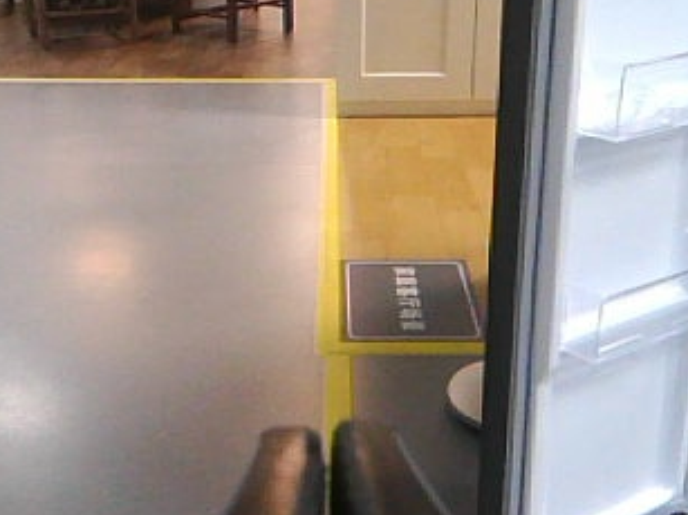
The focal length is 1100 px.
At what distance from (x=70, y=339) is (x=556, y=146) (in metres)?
1.39

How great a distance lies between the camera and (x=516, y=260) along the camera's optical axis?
127.2 centimetres

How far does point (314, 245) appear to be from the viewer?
2.77 metres

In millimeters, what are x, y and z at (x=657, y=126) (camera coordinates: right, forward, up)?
(353, 1254, 148)

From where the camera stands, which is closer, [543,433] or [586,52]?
[586,52]

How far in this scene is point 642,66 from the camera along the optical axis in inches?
49.77

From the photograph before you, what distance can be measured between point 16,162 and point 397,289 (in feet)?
5.02

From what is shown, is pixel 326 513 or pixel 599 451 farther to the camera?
pixel 599 451

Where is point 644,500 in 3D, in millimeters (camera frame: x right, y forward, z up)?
(400, 1497, -324)

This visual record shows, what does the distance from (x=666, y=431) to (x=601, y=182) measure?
16.26 inches

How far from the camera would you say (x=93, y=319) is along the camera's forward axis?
2378 millimetres

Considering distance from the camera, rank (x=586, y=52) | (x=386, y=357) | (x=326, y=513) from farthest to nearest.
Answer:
(x=386, y=357), (x=586, y=52), (x=326, y=513)

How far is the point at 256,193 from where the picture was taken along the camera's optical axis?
3.14 metres

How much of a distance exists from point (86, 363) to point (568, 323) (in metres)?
1.19

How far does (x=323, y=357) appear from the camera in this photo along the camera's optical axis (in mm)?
2198

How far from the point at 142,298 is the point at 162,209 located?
603 millimetres

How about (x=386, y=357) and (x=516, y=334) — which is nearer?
(x=516, y=334)

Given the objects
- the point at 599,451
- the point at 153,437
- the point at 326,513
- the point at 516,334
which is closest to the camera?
the point at 326,513

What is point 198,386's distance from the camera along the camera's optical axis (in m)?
2.09

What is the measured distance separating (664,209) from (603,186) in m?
0.11

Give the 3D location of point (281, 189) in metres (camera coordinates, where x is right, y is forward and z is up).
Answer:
(-0.181, 3.179, 0.197)

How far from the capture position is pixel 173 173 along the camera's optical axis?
3332 mm

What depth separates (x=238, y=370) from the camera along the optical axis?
2.15 metres
